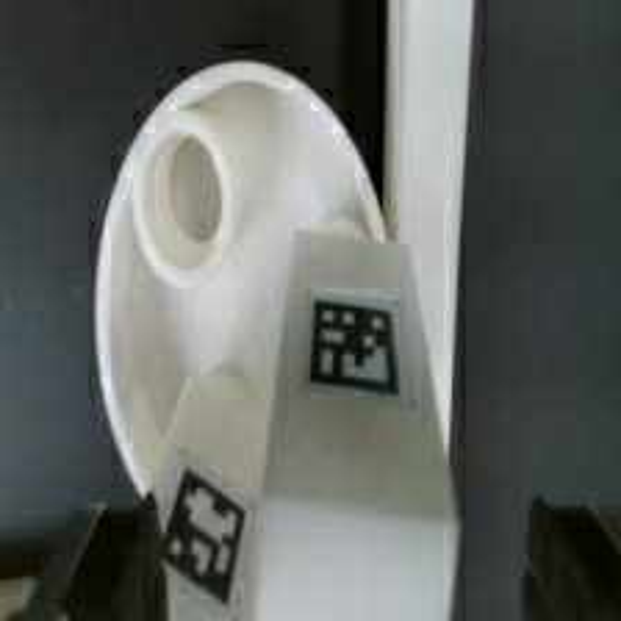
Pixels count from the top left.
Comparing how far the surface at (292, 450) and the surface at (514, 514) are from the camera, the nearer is the surface at (292, 450).
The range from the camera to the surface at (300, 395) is 94 millimeters.
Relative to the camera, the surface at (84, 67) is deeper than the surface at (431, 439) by 74 millimeters.
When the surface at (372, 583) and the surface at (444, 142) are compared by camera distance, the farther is the surface at (444, 142).
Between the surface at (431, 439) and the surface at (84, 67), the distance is 147 millimeters.
